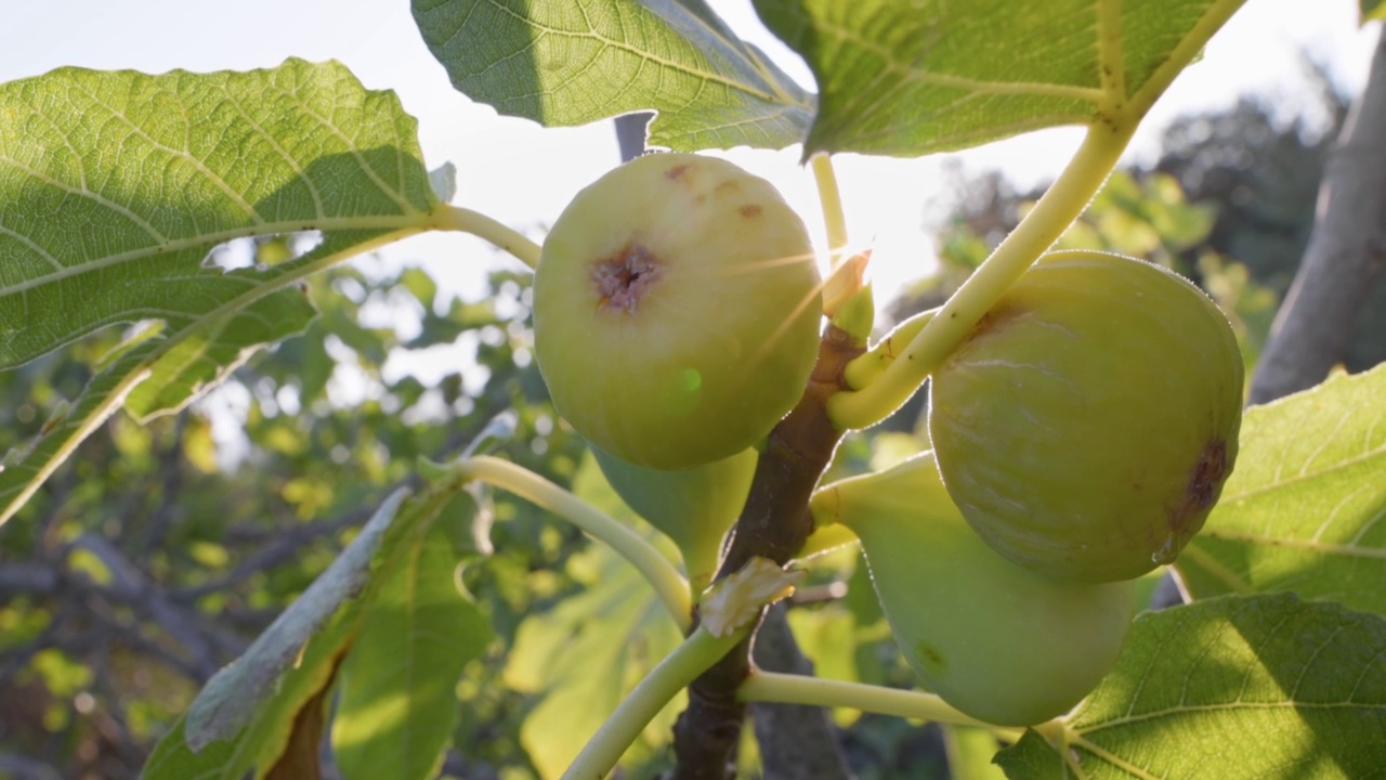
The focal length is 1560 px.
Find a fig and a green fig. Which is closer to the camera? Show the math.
Fig: pixel (1089, 418), depth ~ 20.5 cm
Green fig: pixel (975, 602), depth ~ 24.2 cm
Depths: 20.5 < 24.2
Answer: fig
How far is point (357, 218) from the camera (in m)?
0.28
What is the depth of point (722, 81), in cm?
25.4
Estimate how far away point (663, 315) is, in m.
0.21
